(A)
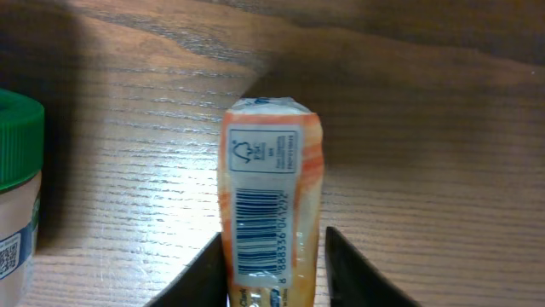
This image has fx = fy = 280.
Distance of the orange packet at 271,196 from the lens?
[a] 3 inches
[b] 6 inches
[a] 3 inches
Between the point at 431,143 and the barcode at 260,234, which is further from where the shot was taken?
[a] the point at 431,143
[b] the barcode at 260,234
[a] the point at 431,143
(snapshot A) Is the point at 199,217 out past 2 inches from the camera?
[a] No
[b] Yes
[b] Yes
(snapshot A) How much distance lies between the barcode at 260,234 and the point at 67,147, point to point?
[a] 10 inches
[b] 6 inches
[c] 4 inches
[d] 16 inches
[c] 4 inches
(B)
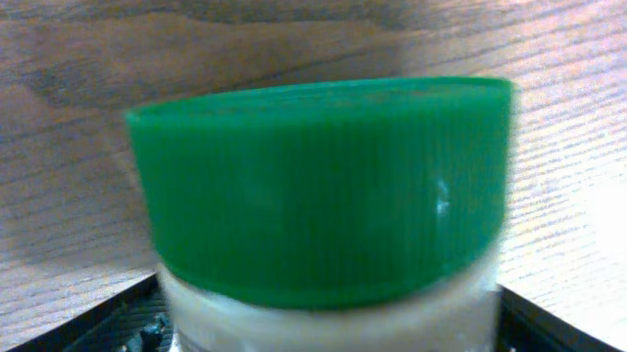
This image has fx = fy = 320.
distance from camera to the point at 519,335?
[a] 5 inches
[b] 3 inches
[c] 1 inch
[b] 3 inches
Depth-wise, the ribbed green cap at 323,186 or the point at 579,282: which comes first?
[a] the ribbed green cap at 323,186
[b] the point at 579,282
[a] the ribbed green cap at 323,186
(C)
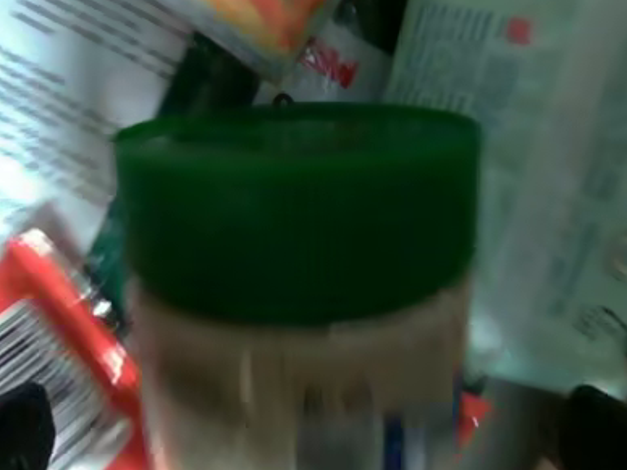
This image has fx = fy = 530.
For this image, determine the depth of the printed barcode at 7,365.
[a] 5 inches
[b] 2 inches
[a] 5 inches
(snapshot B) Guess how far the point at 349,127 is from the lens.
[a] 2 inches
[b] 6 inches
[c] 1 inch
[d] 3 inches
[d] 3 inches
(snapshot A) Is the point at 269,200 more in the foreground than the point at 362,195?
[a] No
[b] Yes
[b] Yes
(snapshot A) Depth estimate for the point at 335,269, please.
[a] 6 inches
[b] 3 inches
[b] 3 inches
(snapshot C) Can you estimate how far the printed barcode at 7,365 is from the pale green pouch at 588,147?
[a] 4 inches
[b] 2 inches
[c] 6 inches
[c] 6 inches
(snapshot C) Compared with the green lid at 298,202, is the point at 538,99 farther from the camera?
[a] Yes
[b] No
[a] Yes
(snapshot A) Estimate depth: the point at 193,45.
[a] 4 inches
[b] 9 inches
[a] 4 inches
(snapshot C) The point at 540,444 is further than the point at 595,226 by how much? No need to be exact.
1 inch
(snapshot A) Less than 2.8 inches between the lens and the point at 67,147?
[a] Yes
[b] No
[b] No
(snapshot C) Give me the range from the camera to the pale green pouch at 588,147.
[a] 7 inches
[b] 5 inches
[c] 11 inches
[b] 5 inches
